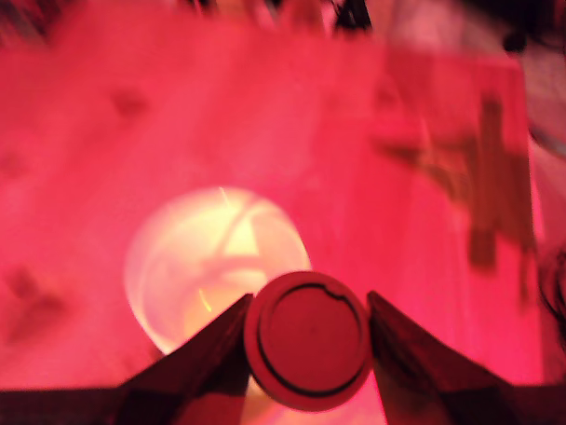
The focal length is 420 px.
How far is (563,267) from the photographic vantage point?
107.9 centimetres

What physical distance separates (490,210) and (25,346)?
0.323 m

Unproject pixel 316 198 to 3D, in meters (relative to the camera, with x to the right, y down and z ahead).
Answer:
(0.026, -0.010, 0.320)

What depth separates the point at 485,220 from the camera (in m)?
0.308

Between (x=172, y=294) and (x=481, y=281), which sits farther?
(x=481, y=281)

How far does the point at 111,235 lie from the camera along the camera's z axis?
30.3cm

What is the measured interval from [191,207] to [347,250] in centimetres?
12.3

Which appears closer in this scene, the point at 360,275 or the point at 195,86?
the point at 360,275

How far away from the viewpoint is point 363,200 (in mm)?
319

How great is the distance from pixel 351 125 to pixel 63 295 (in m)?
0.255

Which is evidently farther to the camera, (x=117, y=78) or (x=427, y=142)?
(x=117, y=78)

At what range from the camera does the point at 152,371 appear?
8.8 cm

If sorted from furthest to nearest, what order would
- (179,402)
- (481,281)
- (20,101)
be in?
(20,101) > (481,281) > (179,402)

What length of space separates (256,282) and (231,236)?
4.3cm

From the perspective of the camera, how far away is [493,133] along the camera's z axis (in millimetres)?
358

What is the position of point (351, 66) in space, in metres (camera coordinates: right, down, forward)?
(0.067, -0.143, 0.412)

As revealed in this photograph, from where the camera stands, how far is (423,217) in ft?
1.015

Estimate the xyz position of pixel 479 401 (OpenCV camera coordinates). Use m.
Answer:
(0.028, 0.027, 0.062)

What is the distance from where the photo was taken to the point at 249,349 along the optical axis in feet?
0.364

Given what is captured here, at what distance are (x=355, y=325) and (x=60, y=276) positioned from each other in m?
0.238

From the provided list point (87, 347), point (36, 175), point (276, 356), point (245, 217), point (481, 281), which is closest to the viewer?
point (276, 356)

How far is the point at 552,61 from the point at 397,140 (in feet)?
5.314

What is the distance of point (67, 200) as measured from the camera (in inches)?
12.62
